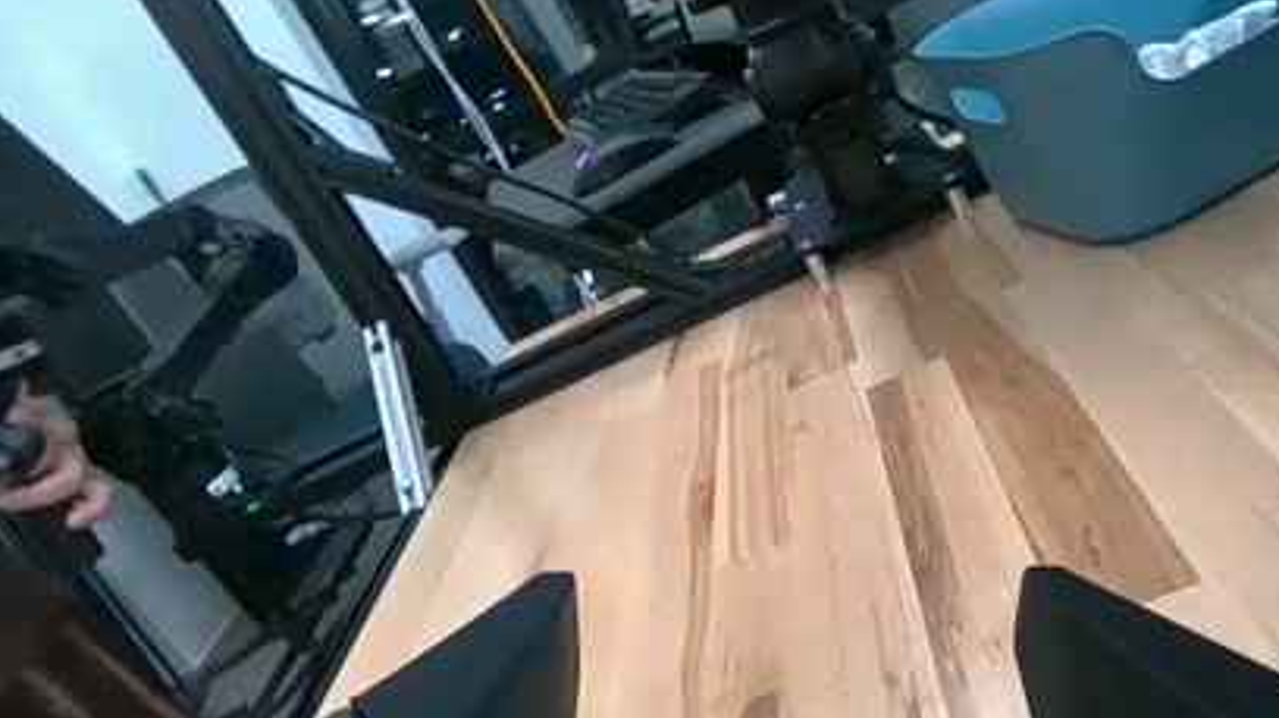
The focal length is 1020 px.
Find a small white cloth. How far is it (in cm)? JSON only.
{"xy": [1170, 61], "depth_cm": 49.1}
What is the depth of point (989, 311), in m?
0.556
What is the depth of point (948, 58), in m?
0.563
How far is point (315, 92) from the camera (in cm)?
76.5
